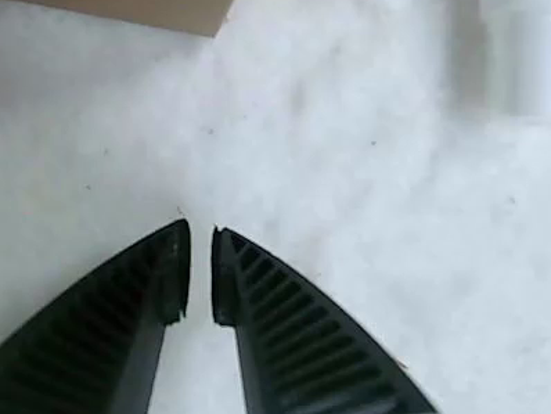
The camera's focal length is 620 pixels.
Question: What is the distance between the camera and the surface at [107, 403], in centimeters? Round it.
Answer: 9 cm or so.

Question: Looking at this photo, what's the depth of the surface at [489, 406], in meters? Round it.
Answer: 0.16 m or so.

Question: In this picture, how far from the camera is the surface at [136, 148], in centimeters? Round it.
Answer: 14 cm or so.

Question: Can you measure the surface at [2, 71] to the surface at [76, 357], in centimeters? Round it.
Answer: Approximately 7 cm.

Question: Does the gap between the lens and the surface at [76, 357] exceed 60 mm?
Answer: Yep

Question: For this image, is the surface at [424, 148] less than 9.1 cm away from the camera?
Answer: Nope

